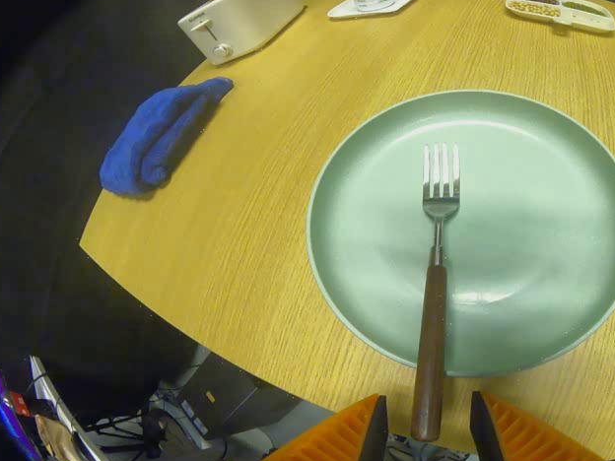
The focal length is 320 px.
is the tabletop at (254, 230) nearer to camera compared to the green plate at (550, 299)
nope

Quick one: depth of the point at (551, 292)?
roughly 146mm

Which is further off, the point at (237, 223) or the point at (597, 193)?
the point at (237, 223)

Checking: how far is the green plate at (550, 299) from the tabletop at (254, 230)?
roughly 234mm

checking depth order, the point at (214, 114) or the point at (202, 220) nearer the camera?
the point at (202, 220)

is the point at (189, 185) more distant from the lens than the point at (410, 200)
yep

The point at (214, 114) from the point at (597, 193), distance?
roughly 452mm

